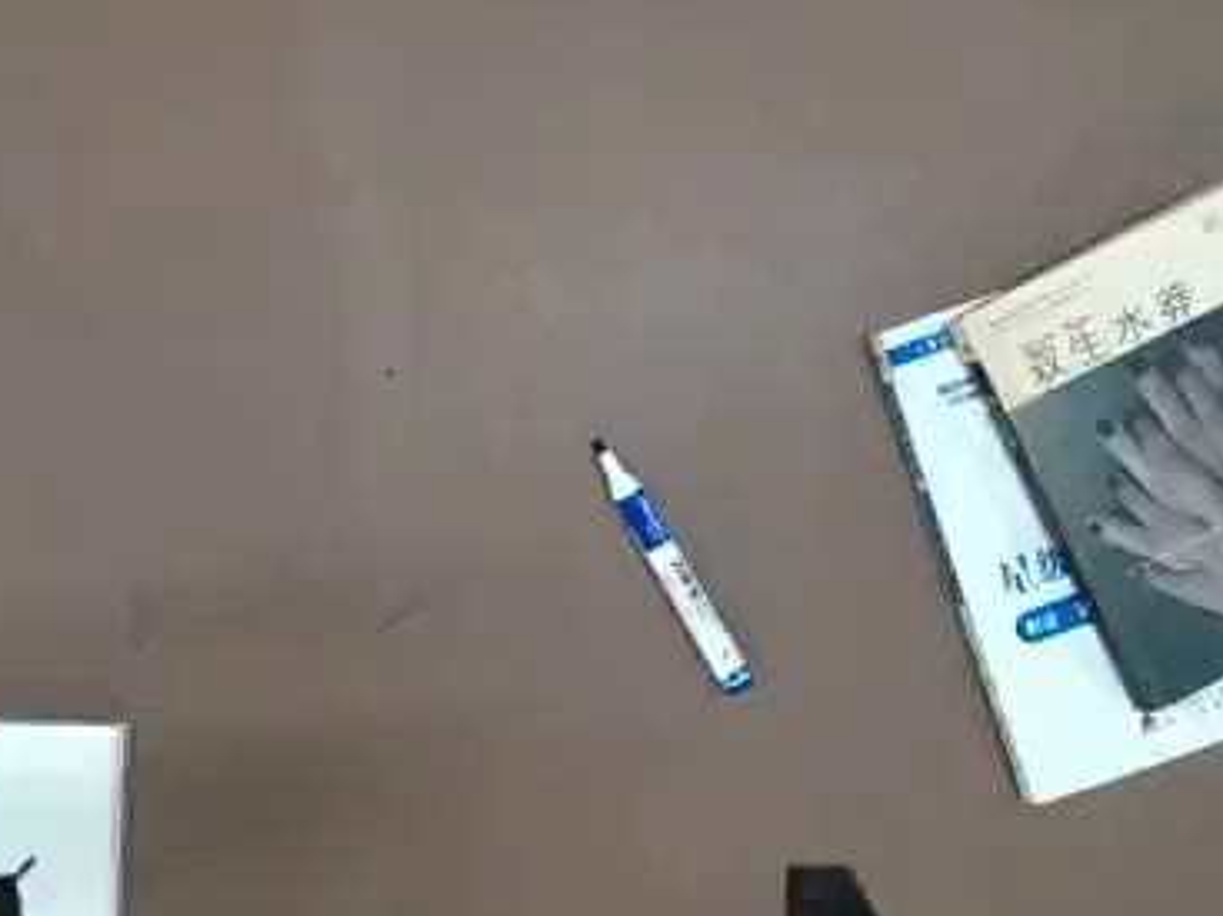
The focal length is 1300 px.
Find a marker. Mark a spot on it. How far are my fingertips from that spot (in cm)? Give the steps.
Where the fingertips would meet: at (416, 877), depth ≈ 15.6 cm
Marker: at (731, 671), depth ≈ 61.4 cm
Ahead = object depth - fingertip depth = 61.4 - 15.6 = 45.8 cm
Right of the fingertips ≈ 12.5 cm
Down from the fingertips ≈ 6.2 cm
Straight-line distance = sqrt(ahead^2 + right^2 + down^2) = sqrt(45.8^2 + 12.5^2 + 6.2^2) = 47.9 cm
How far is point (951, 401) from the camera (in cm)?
61.5
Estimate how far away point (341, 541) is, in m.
0.619
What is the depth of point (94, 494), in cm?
61.8
